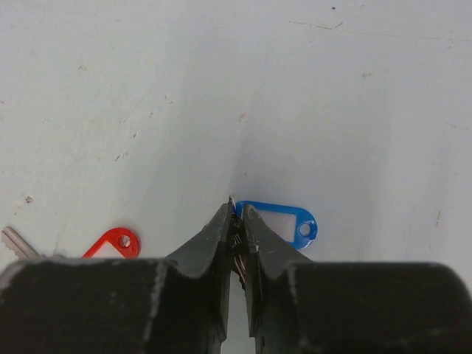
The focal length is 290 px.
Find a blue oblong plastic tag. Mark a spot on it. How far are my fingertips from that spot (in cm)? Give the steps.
Where the fingertips would meet: pixel (236, 211), depth ≈ 14.9 cm
Blue oblong plastic tag: pixel (293, 224), depth ≈ 15.5 cm
Ahead = object depth - fingertip depth = 15.5 - 14.9 = 0.6 cm
Right of the fingertips ≈ 3.0 cm
Down from the fingertips ≈ 0.7 cm
Total distance = √(ahead² + right² + down²) = √(0.6² + 3.0² + 0.7²) = 3.1 cm
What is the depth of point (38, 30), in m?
0.191
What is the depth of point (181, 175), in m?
0.164
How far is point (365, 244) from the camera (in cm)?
15.1
